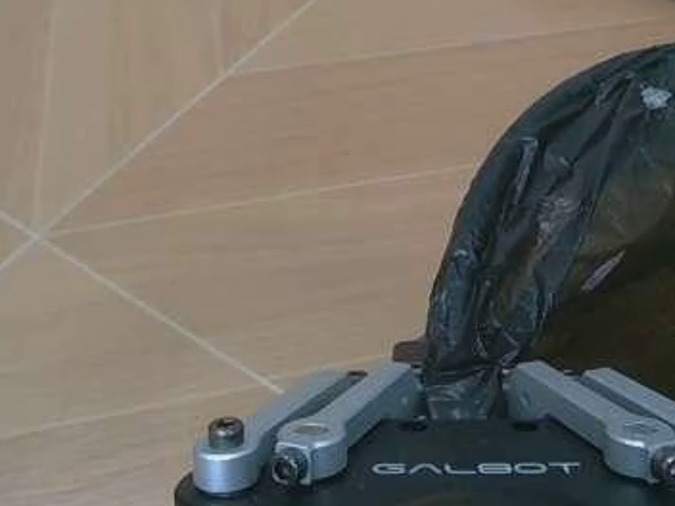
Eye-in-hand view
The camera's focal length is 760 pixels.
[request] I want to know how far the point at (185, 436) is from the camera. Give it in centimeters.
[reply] 44.5 cm.
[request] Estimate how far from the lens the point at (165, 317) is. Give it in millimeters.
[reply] 493 mm.
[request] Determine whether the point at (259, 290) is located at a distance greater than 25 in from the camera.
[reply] No.
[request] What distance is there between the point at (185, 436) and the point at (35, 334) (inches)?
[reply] 4.8 in.
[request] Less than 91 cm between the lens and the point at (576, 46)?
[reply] Yes.
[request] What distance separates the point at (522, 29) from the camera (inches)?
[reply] 25.6 in.
